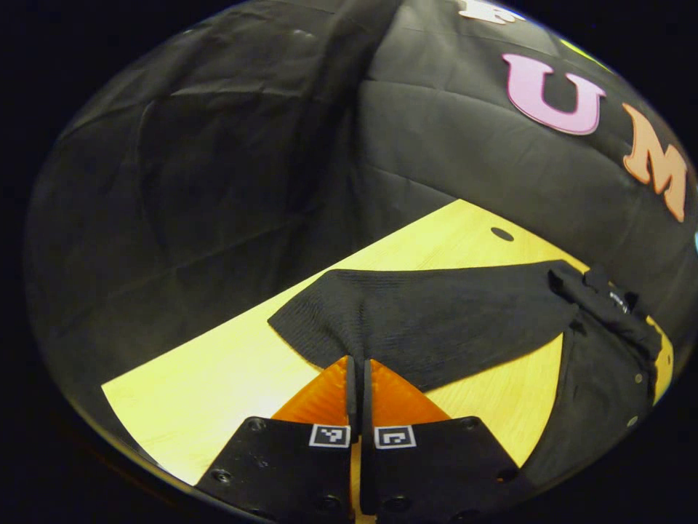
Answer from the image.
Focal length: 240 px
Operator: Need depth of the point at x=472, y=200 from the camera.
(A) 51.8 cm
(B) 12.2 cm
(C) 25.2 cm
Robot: (A) 51.8 cm
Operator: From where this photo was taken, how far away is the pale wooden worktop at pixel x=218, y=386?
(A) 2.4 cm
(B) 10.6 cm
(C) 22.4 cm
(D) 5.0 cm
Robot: (B) 10.6 cm
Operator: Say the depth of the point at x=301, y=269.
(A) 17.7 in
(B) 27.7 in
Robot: (B) 27.7 in
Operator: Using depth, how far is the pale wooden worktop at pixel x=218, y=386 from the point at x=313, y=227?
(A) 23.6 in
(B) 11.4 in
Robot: (A) 23.6 in
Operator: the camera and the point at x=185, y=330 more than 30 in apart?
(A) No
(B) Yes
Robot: (A) No
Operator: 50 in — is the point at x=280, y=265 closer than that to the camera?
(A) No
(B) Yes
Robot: (B) Yes
